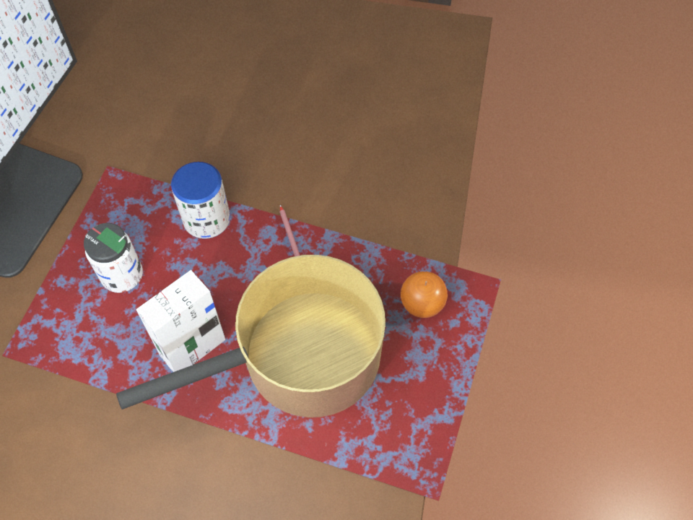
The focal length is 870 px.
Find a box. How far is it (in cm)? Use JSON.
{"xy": [182, 322], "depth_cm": 114.4}
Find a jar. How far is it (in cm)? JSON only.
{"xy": [112, 257], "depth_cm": 122.4}
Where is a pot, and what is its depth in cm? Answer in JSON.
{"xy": [297, 339], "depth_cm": 127.4}
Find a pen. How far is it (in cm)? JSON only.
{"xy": [289, 232], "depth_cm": 135.4}
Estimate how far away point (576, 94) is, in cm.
235.3
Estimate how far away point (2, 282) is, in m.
1.326
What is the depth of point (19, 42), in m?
1.268
